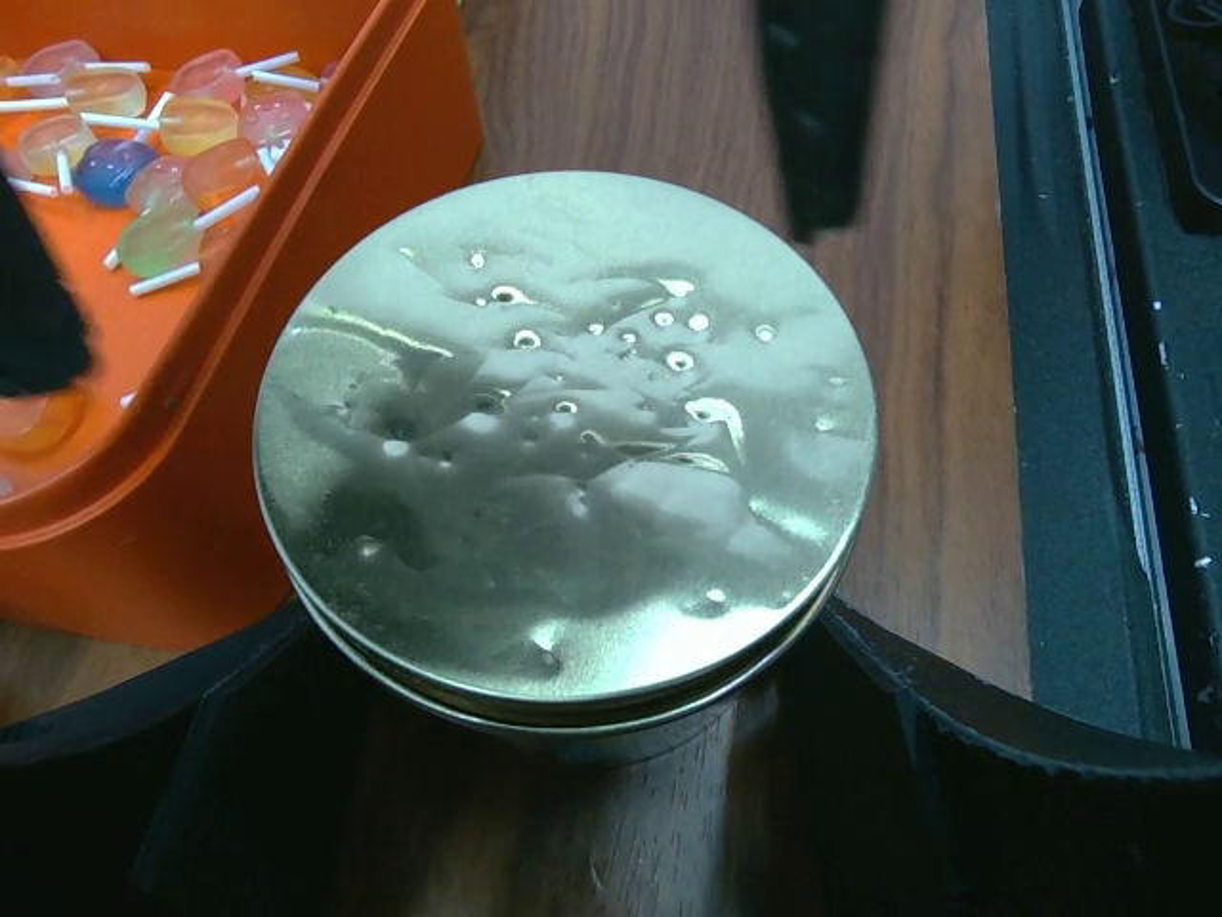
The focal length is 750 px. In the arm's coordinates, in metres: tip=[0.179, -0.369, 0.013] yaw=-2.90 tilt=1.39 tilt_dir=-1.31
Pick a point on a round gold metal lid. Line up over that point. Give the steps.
Round gold metal lid: at (566, 425)
Going straight down, the gripper lands at: (582, 587)
Gap right in the image ≈ 0.005 m, after correcting for the viewing angle (in raw pixels, the point is left of the landing spot)
Gap up in the image ≈ -0.002 m
Image right, in the arm's axes = (cos(yaw), sin(yaw)) = (cos(-2.90), sin(-2.90)) = (-0.971, -0.239)
Image up, in the arm's axes = (-sin(yaw), cos(yaw)) = (0.239, -0.971)
Move = gap right × image right + gap up × image up = 0.005 × (-0.971, -0.239) + (-0.002) × (0.239, -0.971) = (-0.005, 0.001) m
Goal = tip + move = (0.179, -0.369) + (-0.005, 0.001) = (0.174, -0.368) m
Distance to move = √((-0.005)² + 0.001²) = 0.005 m
Lined up to begin with (within 0.02 m)? 0.005 < 0.02, so yes
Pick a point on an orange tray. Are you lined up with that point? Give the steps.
Orange tray: at (134, 539)
Going straight down, the gripper lands at: (582, 587)
Gap right in the image ≈ -0.066 m
Gap up in the image ≈ -0.006 m, after correcting for the viewing angle (in raw pixels, the point is above the landing spot)
Image right, in the arm's axes = (cos(yaw), sin(yaw)) = (cos(-2.90), sin(-2.90)) = (-0.971, -0.239)
Image up, in the arm's axes = (-sin(yaw), cos(yaw)) = (0.239, -0.971)
Move = gap right × image right + gap up × image up = -0.066 × (-0.971, -0.239) + (-0.006) × (0.239, -0.971) = (0.063, 0.022) m
Goal = tip + move = (0.179, -0.369) + (0.063, 0.022) = (0.242, -0.347) m
Distance to move = √(0.063² + 0.022²) = 0.067 m
Lined up (within 0.02 m)? 0.067 ≥ 0.02, so no
